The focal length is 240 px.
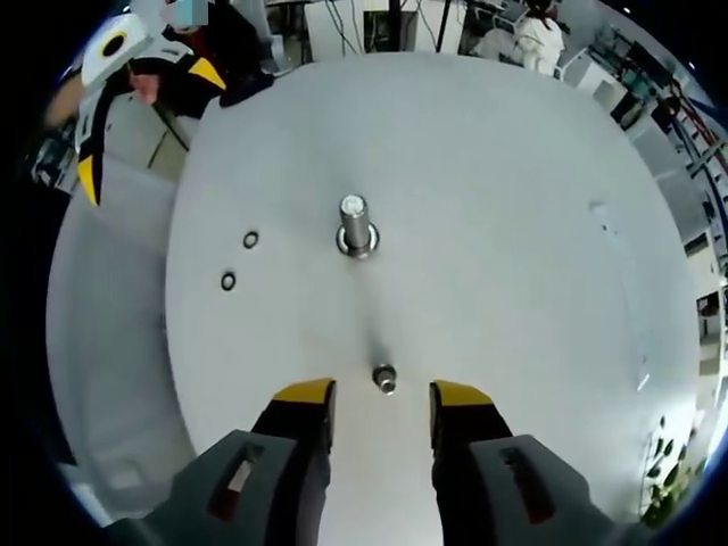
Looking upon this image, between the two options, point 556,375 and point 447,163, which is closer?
point 556,375

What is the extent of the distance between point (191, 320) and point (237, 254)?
0.09 m

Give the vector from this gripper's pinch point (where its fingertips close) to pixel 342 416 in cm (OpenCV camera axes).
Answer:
(-2.8, 5.0, 4.6)

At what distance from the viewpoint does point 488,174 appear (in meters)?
0.24

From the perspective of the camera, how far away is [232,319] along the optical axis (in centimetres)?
19.5

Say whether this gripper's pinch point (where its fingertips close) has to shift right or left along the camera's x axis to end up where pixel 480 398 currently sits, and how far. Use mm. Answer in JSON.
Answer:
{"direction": "right", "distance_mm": 38}

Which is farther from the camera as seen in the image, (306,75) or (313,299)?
(306,75)

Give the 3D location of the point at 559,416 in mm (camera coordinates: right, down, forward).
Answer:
(191, 142, 161)

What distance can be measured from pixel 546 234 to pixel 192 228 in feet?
1.33

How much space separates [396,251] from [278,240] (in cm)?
11.1

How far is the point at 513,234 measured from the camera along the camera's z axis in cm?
21.4

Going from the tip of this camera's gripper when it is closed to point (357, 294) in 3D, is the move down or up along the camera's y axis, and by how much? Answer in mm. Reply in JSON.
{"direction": "up", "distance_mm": 49}

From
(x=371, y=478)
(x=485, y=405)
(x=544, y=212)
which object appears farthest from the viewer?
(x=544, y=212)

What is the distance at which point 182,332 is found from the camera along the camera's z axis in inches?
7.52

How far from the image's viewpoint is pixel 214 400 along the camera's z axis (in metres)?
0.17

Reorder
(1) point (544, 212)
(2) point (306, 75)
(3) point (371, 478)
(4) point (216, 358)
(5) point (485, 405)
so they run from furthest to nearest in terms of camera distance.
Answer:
(2) point (306, 75), (1) point (544, 212), (4) point (216, 358), (3) point (371, 478), (5) point (485, 405)

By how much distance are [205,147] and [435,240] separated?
35.8 centimetres

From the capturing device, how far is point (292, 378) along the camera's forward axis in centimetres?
18.0

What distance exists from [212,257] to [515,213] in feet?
1.07

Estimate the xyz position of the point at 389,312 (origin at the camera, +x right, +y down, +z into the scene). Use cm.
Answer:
(1.4, 2.7, 19.5)

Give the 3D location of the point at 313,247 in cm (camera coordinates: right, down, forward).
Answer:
(-5.3, -2.8, 21.2)

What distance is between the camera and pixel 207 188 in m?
0.24

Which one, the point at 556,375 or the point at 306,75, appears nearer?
the point at 556,375

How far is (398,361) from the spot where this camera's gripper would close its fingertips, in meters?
0.06

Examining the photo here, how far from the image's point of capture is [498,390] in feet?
0.57

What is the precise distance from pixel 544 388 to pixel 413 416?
132 millimetres

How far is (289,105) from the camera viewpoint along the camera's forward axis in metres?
0.28
